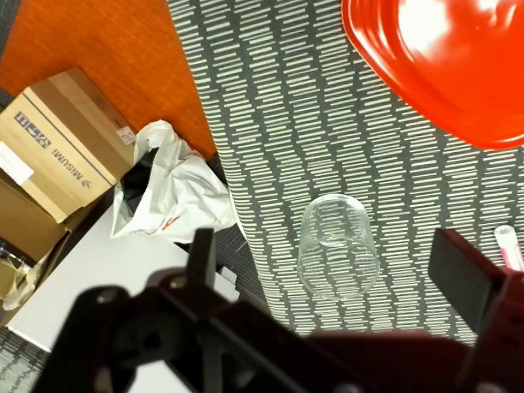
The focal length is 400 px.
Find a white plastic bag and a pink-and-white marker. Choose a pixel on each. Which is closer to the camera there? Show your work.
White plastic bag: at (185, 200), depth ≈ 96.9 cm
Pink-and-white marker: at (506, 235), depth ≈ 43.2 cm
Comparison: 43.2 < 96.9
Answer: pink-and-white marker
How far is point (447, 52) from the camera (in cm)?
36.0
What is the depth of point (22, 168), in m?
0.963
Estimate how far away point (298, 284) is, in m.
0.530
